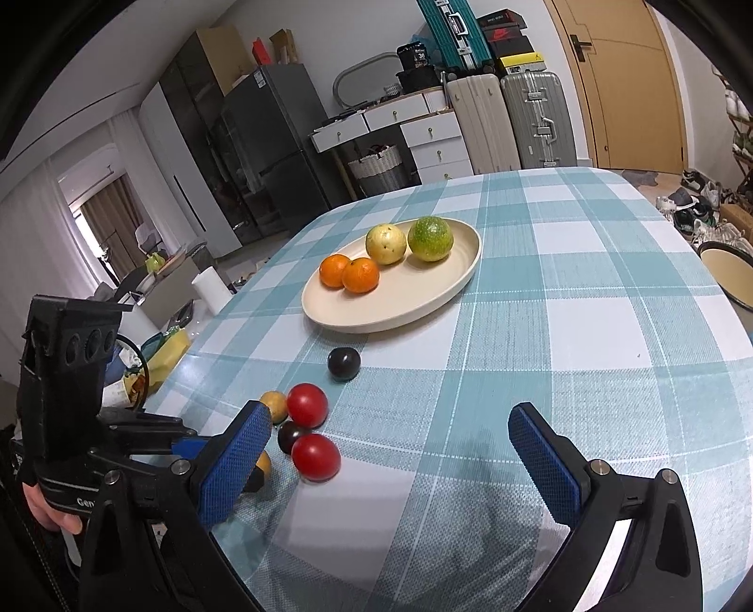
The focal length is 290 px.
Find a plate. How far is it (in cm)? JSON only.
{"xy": [414, 287], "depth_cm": 28.3}
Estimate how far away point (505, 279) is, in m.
0.249
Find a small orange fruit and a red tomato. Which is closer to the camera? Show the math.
Small orange fruit: at (362, 273), depth ≈ 28.8 cm
Red tomato: at (315, 453), depth ≈ 15.1 cm
Compare the depths: 15.1 < 28.8
Closer: red tomato
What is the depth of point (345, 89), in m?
1.613
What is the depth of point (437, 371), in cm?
20.1
